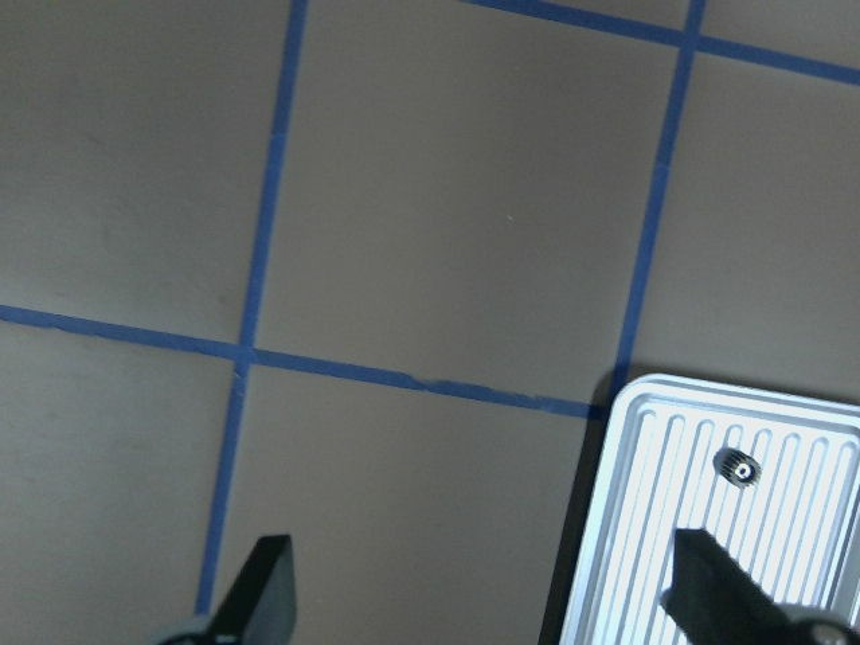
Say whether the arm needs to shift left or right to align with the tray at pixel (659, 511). right
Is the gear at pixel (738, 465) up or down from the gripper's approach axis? down
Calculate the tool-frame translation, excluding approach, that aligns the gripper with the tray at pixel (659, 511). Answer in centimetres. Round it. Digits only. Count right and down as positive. (14, 10)
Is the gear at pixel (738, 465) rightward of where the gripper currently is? yes
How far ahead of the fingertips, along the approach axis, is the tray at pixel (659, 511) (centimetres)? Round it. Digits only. 25
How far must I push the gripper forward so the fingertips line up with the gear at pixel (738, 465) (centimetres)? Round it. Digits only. 25
